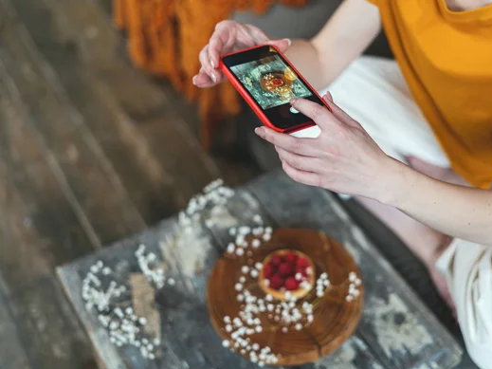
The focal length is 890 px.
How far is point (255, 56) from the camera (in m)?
1.257
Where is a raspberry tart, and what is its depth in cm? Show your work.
Position in the image: (287, 274)
Edge pixels: (259, 276), (314, 272)
Apparent size = sqrt((314 - 259)**2 + (276 - 272)**2) = 55 px
Actual size ~ 8.5 cm
Depth = focal length * actual size / apparent size = 890 * 8.5 / 55 = 137.5 cm
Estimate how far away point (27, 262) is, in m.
1.829
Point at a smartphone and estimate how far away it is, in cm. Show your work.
Position in the image: (270, 86)
Edge pixels: (233, 52), (312, 126)
Apparent size = sqrt((312 - 233)**2 + (126 - 52)**2) = 108 px
Actual size ~ 14.7 cm
Depth = focal length * actual size / apparent size = 890 * 14.7 / 108 = 121.1 cm
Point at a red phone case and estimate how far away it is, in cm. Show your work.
Position in the image: (254, 102)
Edge pixels: (221, 57), (310, 126)
Apparent size = sqrt((310 - 221)**2 + (126 - 57)**2) = 113 px
Actual size ~ 15.1 cm
Depth = focal length * actual size / apparent size = 890 * 15.1 / 113 = 118.9 cm
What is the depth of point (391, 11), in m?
1.409
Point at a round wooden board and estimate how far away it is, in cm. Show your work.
Position in the image: (324, 306)
Edge pixels: (209, 285), (362, 306)
Apparent size = sqrt((362 - 209)**2 + (306 - 285)**2) = 154 px
Actual size ~ 23.5 cm
Depth = focal length * actual size / apparent size = 890 * 23.5 / 154 = 135.8 cm
